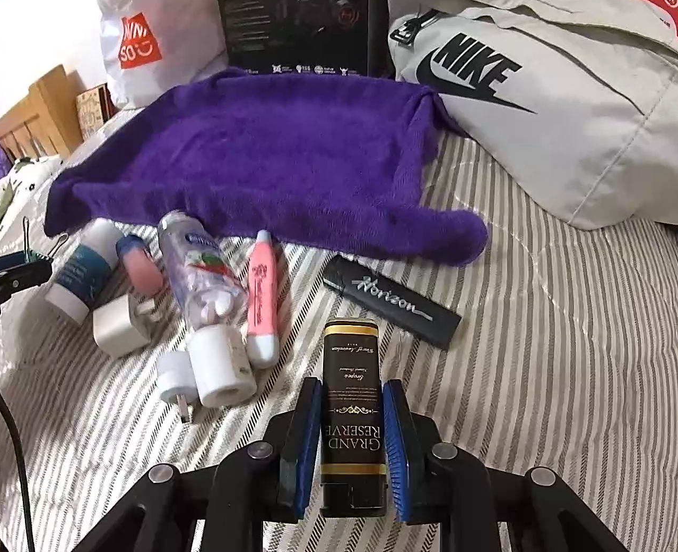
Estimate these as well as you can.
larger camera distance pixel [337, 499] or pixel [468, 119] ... Pixel [468, 119]
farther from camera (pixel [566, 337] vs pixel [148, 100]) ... Pixel [148, 100]
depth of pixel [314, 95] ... 31.6 centimetres
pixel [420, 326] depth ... 16.0 centimetres
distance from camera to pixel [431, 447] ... 7.4 centimetres
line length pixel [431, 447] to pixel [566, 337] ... 14.3 centimetres
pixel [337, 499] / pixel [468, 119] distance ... 29.4 centimetres
